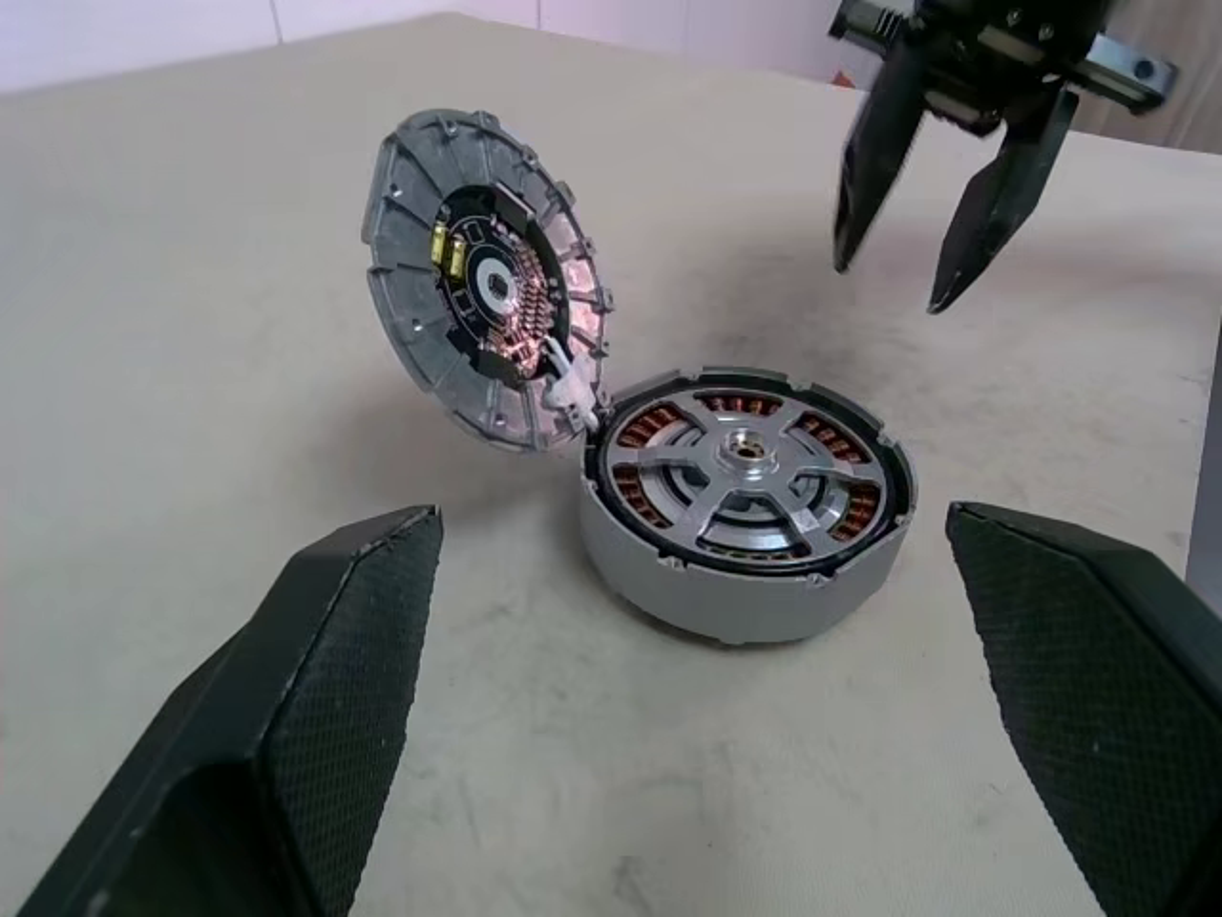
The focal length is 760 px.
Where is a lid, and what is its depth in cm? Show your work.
Location: (489, 297)
Edge pixels: (418, 113), (553, 446)
Span in pixels = sqrt((553 - 418)^2 + (446 - 113)^2) = 359 px
Actual span ≈ 7.7 cm
Depth = focal length * actual span / span in pixels = 760 * 7.7 / 359 = 16.3 cm
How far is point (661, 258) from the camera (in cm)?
32.4
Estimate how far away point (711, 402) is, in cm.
20.5
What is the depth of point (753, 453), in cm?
18.7
